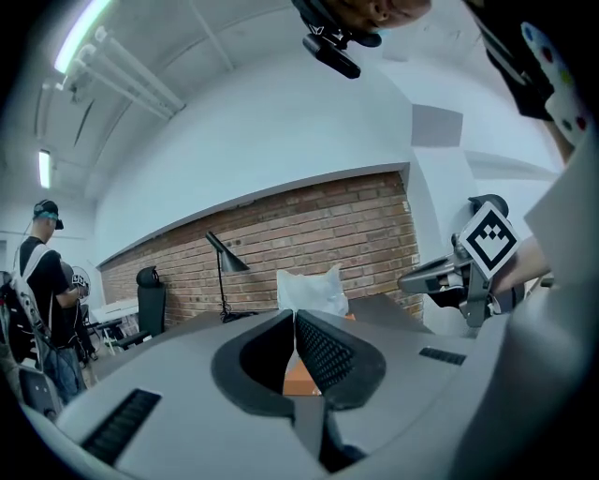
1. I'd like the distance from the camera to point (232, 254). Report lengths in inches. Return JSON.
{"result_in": 29.1}
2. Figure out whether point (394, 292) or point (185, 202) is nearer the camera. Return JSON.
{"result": "point (394, 292)"}
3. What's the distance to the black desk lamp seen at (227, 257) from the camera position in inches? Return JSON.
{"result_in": 28.1}
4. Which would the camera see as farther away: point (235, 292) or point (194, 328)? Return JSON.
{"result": "point (235, 292)"}
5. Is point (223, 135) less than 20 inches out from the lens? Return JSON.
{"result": false}
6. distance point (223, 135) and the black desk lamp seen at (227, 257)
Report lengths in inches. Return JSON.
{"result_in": 33.2}
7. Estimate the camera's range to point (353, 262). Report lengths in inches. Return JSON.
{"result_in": 29.8}
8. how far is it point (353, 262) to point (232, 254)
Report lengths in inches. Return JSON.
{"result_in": 26.6}
